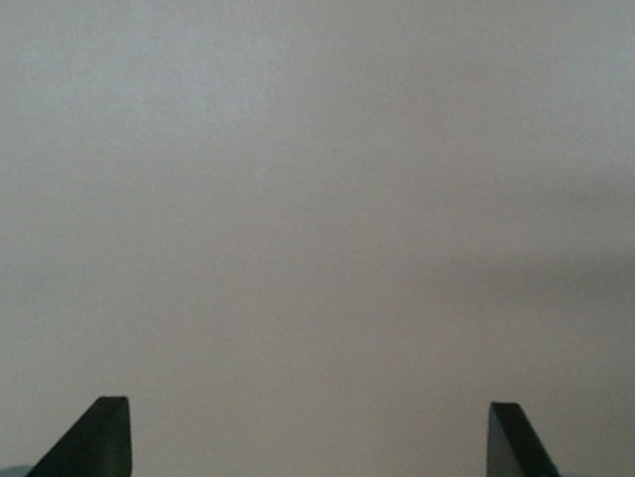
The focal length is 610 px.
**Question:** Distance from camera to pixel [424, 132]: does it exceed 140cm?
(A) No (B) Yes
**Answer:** (A)

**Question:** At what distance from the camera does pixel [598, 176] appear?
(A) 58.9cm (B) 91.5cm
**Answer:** (A)

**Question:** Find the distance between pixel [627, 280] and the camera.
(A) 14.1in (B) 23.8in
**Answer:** (B)

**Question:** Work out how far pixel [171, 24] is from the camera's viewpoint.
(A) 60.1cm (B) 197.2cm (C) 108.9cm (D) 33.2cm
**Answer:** (A)

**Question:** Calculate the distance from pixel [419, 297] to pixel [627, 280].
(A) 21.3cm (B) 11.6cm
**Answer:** (A)

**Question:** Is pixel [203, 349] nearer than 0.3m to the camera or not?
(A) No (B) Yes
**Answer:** (A)

